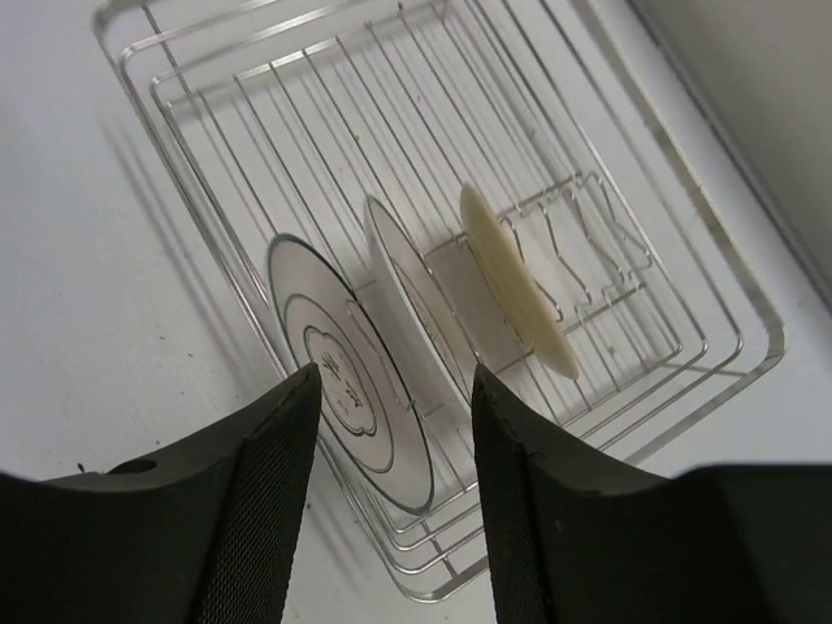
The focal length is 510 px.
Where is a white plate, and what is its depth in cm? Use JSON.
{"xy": [342, 358], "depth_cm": 33.3}
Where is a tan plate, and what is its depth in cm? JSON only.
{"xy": [512, 285], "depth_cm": 29.1}
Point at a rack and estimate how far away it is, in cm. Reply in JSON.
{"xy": [284, 111], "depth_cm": 42.2}
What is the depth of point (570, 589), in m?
0.061
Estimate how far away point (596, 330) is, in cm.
43.8
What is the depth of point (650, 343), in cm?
44.4
